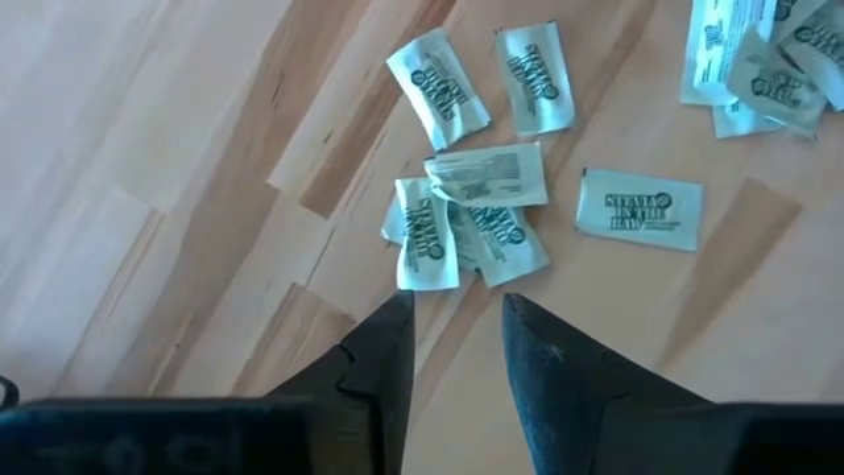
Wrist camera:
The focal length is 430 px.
The physical length of the white packet seen at <426, 67> comes to roughly 63 mm.
In reality, the white packet seen at <426, 67> is 35 mm wide.
The true width of the pale sweetener packet seen at <637, 209> is 36 mm.
A ruler laid along the pale sweetener packet seen at <637, 209> would read about 63 mm.
From the viewpoint of this photo, the white packet seen at <426, 67> is 240 mm away.
